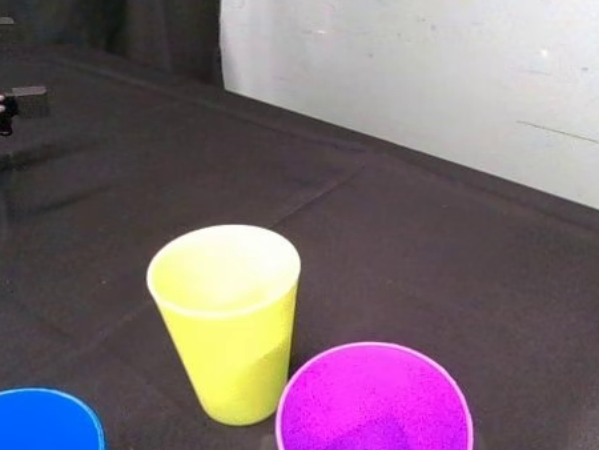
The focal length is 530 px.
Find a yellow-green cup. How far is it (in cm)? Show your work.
Pixel: (221, 284)
Edges: (177, 348), (295, 294)
Apparent size = sqrt((295 - 177)^2 + (348 - 294)^2) = 130 px
Real size: about 5.7 cm
Depth = focal length * real size / apparent size = 530 * 5.7 / 130 = 23.2 cm
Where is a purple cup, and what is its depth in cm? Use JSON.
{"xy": [376, 434], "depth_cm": 19.6}
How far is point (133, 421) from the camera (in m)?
0.26
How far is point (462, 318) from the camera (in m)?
0.32
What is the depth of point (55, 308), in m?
0.32
